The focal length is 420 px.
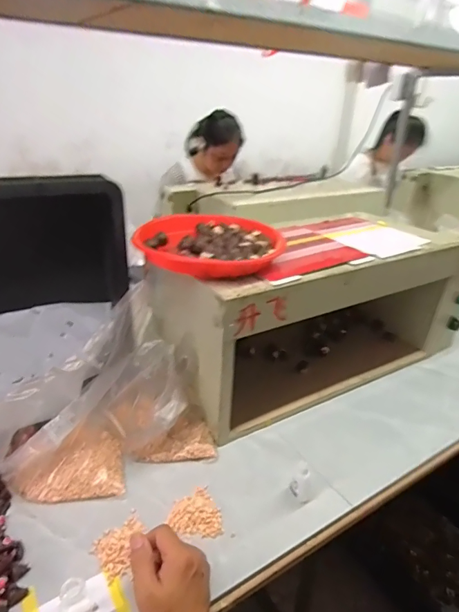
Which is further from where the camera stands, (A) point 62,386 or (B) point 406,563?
(B) point 406,563

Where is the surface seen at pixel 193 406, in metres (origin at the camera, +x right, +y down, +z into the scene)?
(-0.062, 0.176, 0.734)

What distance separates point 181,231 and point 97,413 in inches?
13.99

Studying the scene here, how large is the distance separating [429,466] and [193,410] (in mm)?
407

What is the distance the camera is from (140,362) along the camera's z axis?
704mm

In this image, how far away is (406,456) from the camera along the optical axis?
2.323ft

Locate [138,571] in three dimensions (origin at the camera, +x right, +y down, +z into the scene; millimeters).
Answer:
(-98, 287, 452)

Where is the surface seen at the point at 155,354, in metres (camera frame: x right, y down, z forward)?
(-0.126, 0.081, 0.709)

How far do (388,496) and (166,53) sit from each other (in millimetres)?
2299

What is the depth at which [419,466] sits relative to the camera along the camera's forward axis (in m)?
0.691

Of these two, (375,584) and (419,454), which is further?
(375,584)

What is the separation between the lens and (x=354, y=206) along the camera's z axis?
127.0 cm

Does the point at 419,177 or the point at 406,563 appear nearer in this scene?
the point at 406,563

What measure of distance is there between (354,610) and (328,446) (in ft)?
2.518

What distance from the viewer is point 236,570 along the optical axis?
1.735ft

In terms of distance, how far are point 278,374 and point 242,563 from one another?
40.9 centimetres

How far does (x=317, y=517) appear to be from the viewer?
602 mm

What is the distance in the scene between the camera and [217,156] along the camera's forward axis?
1580 mm

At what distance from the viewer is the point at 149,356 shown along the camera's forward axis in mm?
708

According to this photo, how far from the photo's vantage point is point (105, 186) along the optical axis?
682mm

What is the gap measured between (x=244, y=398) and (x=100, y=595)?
15.81 inches

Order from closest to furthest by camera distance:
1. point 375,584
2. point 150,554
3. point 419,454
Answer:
point 150,554, point 419,454, point 375,584

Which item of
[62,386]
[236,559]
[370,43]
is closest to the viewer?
[236,559]
